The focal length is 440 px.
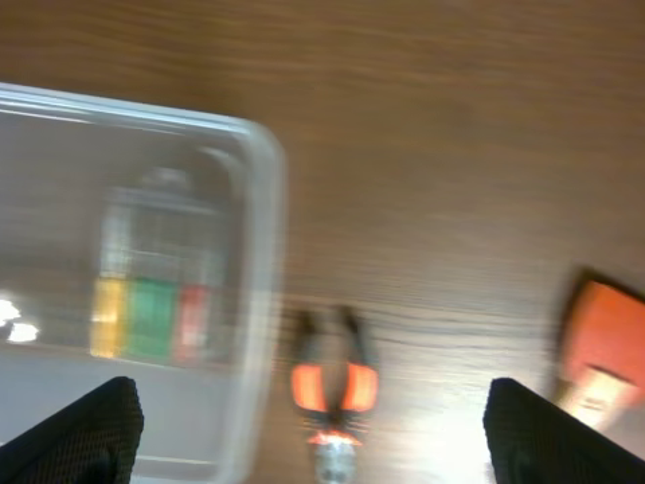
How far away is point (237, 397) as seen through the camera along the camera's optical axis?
31.6cm

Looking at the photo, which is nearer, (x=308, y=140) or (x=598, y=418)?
(x=308, y=140)

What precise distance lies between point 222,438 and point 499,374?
0.688 feet

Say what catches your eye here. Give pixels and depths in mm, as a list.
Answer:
- pliers [359, 387]: 301 mm

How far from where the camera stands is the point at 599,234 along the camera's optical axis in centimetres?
29.7

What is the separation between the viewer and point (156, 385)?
311 mm

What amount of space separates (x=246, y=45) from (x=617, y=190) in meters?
0.26

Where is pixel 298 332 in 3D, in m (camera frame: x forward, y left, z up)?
(0.306, 0.017, -0.064)

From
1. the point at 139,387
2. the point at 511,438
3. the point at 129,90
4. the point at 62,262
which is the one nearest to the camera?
the point at 511,438

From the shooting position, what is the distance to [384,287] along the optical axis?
0.30 metres

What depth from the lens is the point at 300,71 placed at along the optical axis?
0.26 metres

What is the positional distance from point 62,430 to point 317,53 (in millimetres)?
246

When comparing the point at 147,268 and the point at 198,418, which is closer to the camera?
the point at 147,268

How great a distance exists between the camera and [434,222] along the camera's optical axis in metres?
0.29

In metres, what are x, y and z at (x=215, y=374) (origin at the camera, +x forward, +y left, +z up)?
(0.311, 0.077, -0.095)

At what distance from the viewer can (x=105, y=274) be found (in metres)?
0.29

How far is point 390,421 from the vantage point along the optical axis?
325 mm

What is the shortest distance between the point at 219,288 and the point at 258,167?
8.6cm
